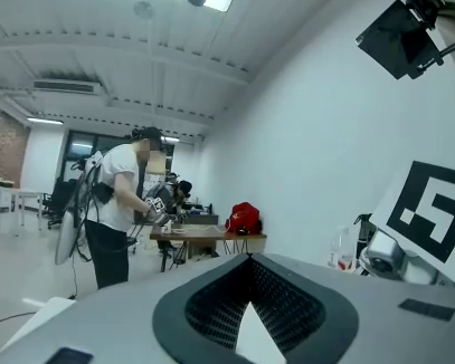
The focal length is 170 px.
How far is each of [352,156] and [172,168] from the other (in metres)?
4.525

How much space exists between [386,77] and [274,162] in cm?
114.3

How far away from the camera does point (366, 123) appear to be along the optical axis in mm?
745

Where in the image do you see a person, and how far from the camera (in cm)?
[120, 211], 106.1 cm

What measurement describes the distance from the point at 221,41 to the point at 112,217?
2.247m

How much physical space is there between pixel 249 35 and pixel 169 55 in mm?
1086

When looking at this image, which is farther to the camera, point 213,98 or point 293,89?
point 213,98

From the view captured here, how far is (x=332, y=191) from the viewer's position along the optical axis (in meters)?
0.949

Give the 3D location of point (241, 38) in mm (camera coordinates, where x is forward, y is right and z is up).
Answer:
(1695, 122, 1773)

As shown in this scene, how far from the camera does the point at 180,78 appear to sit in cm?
259.7

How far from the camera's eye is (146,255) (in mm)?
2648

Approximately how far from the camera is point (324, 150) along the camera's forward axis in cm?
103.1

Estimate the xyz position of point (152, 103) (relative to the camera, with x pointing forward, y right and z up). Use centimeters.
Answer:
(323.4, -159.0, 161.6)

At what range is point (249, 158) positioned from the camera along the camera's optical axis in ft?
6.872

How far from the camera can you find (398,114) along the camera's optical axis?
563 mm

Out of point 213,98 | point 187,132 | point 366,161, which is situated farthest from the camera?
point 187,132

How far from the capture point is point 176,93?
3044mm

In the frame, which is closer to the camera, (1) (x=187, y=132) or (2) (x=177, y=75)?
(2) (x=177, y=75)
